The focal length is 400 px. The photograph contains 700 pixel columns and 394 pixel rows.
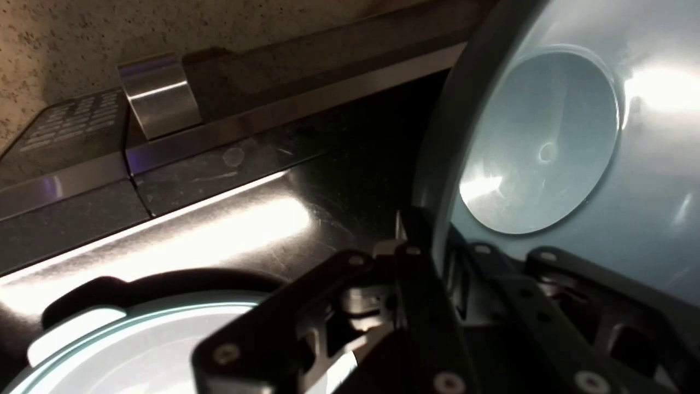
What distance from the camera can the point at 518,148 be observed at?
213 mm

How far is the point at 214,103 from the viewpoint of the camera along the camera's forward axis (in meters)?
0.246

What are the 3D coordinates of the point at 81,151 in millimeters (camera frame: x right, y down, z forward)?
(-145, -25, 216)

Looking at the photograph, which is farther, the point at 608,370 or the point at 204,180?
the point at 204,180

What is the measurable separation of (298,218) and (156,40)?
0.300m

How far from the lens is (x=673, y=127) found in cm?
21.3

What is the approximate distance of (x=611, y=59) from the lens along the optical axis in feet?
0.661

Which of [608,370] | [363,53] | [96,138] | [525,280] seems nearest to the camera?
[608,370]

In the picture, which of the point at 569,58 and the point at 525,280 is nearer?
the point at 525,280

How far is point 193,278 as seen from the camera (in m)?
0.229

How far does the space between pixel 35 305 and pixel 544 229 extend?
0.909 feet

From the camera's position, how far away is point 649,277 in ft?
0.748

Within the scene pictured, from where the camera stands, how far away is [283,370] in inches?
3.35

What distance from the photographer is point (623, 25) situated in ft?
0.620

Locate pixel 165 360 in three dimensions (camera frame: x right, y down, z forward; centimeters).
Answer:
(-11.0, 9.6, 23.7)

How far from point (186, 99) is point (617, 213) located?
24.9 centimetres

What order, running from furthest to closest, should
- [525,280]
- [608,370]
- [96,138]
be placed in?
[96,138] → [525,280] → [608,370]

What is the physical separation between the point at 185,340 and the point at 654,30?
294mm

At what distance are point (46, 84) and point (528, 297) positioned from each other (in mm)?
466

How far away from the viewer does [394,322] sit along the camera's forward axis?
0.114 metres

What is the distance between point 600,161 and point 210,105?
229 millimetres

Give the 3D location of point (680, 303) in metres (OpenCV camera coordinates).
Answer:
(0.083, 0.027, 0.101)
